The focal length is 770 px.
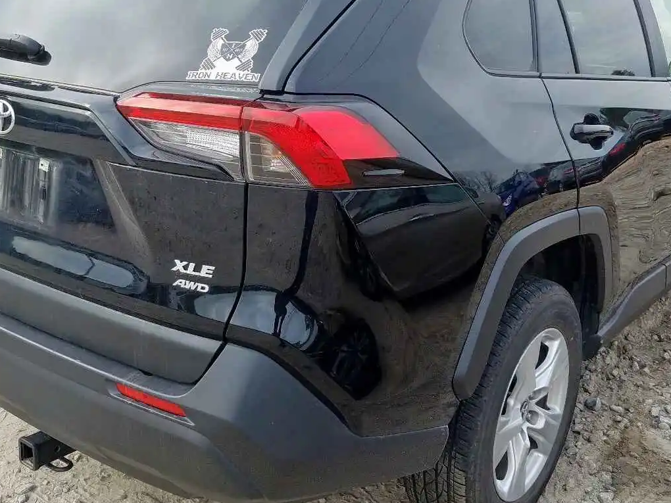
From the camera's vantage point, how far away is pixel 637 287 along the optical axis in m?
3.10

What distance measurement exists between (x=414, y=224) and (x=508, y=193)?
39 centimetres

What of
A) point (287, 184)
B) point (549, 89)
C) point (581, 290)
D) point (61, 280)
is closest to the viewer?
point (287, 184)

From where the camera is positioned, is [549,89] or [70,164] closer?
[70,164]

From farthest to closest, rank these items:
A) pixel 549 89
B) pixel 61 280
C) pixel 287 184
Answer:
1. pixel 549 89
2. pixel 61 280
3. pixel 287 184

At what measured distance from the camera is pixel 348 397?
1770 mm

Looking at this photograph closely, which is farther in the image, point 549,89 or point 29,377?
point 549,89

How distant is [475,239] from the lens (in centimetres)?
194

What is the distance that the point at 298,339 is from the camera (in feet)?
5.47

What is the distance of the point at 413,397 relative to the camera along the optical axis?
1898 millimetres

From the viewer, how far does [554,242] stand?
7.52 ft

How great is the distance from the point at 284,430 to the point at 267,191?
1.71 feet

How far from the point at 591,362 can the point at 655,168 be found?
3.78 ft

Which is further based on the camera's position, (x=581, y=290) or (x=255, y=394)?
(x=581, y=290)

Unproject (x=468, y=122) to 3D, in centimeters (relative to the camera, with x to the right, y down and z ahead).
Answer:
(33, -33, 193)

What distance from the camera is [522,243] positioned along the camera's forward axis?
2120 millimetres

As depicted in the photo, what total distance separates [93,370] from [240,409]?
405mm

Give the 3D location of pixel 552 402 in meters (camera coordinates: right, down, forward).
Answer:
(0.72, 0.50, 2.60)

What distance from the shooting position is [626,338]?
13.2 feet

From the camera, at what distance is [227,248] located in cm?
169

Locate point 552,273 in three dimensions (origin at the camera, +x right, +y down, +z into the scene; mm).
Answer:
(733, 74, 2615)

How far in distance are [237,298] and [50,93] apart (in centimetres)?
72

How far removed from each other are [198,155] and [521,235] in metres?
0.94
